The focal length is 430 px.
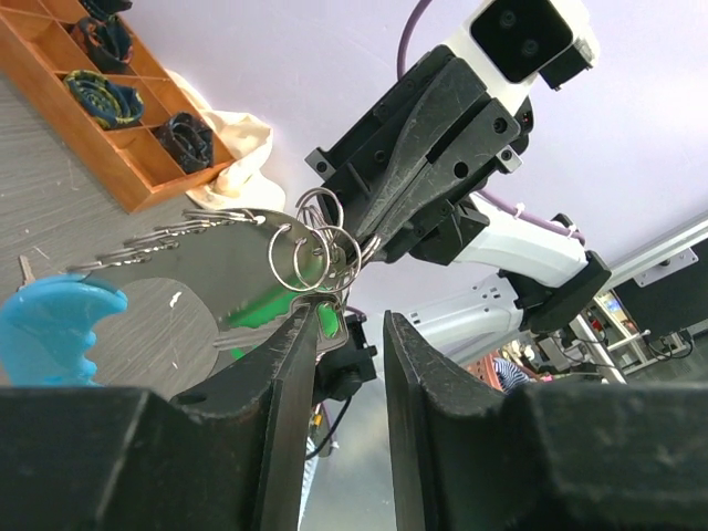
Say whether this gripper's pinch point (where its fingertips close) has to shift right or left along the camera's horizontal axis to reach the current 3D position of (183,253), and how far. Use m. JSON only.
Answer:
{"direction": "left", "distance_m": 0.057}

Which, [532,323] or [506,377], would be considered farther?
[506,377]

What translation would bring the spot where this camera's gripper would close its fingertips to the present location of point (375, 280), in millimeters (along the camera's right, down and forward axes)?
(45, 9, 721)

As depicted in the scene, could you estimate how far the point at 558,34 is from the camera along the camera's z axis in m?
0.207

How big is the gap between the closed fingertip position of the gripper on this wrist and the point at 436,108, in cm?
11.7

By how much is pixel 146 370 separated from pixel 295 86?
0.537 meters

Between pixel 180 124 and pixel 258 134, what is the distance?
0.157 metres

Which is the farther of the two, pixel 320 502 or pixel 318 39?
pixel 318 39

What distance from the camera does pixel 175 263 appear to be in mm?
151

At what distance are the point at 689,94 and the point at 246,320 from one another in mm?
812

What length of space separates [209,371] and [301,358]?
0.435 metres

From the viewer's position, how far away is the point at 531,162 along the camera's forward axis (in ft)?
2.425

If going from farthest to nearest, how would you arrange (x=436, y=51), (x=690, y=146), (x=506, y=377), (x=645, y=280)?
(x=506, y=377) > (x=645, y=280) > (x=690, y=146) > (x=436, y=51)

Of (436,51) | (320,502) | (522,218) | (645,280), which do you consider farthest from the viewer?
(645,280)

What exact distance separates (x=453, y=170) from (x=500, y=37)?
76 mm

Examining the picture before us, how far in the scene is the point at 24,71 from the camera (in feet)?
1.622

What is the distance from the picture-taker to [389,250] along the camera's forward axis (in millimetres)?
244

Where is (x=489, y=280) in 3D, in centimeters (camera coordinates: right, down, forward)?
(17.0, 1.6, 54.6)

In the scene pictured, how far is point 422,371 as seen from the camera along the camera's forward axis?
0.297ft

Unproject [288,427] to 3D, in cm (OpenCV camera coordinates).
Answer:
(-1.5, 3.6, 9.6)

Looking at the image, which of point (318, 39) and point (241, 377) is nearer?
point (241, 377)

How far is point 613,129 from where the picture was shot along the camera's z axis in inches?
27.70

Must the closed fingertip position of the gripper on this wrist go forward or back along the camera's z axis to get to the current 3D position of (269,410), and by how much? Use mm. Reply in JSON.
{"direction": "back", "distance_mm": 74}

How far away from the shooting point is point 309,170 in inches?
31.66

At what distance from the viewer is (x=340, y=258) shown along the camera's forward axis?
16.7cm

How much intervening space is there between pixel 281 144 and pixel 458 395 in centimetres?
77.4

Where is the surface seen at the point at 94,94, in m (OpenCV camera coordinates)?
(-0.330, -0.220, 0.545)
